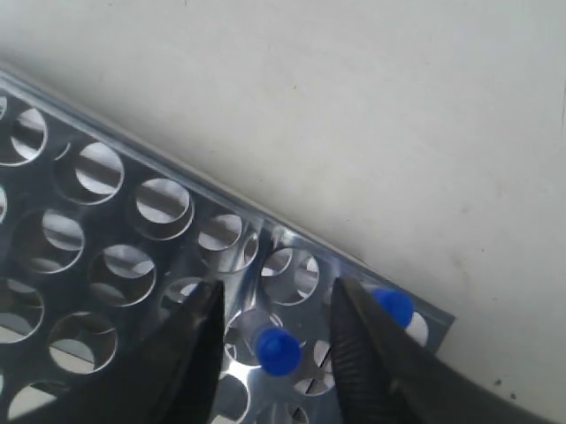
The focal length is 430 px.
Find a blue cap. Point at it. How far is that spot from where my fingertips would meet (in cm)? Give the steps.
Where the fingertips would meet: pixel (279, 309), depth ~ 12.0 cm
Blue cap: pixel (278, 349), depth ~ 12.4 cm
Ahead = object depth - fingertip depth = 12.4 - 12.0 = 0.4 cm
Right of the fingertips ~ 0.0 cm
Down from the fingertips ~ 1.2 cm
Straight-line distance = sqrt(ahead**2 + right**2 + down**2) = sqrt(0.4**2 + 0.0**2 + 1.2**2) = 1.3 cm
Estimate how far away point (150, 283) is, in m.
0.149
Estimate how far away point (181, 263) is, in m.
0.150
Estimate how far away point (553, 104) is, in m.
0.273
